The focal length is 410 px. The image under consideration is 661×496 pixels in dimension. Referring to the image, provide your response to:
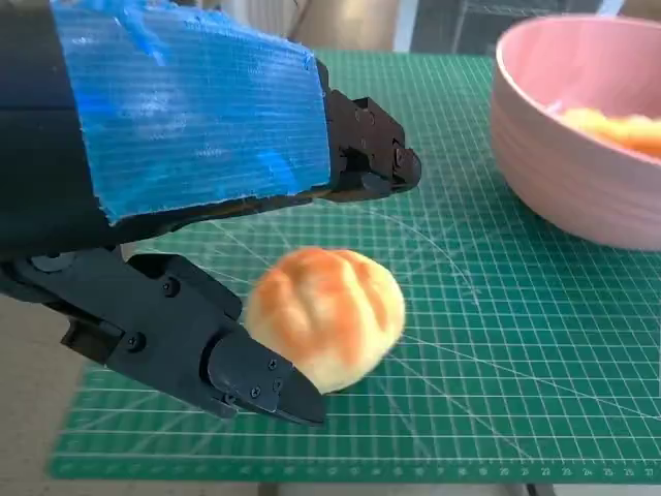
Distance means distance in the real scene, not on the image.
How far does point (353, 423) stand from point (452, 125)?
0.272m

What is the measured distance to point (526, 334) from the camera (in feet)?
0.729

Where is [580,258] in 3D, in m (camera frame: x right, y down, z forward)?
(0.163, 0.005, 0.261)

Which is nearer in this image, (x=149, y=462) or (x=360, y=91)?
(x=149, y=462)

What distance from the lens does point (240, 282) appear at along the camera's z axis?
0.235 m

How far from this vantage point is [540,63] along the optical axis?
0.276 m

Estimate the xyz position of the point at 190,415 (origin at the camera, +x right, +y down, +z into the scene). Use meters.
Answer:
(-0.064, 0.076, 0.185)

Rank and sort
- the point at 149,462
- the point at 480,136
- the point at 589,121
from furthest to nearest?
1. the point at 480,136
2. the point at 589,121
3. the point at 149,462

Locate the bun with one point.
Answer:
[327,313]

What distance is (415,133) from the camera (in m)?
0.344

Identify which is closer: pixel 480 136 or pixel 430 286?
pixel 430 286

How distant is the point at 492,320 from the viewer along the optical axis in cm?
22.7

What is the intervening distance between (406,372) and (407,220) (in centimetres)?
10.9

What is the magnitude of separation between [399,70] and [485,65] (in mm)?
100

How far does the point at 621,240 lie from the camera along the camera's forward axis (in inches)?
8.19

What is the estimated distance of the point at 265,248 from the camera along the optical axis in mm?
253

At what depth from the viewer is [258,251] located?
251mm

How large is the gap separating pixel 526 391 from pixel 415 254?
9.8cm
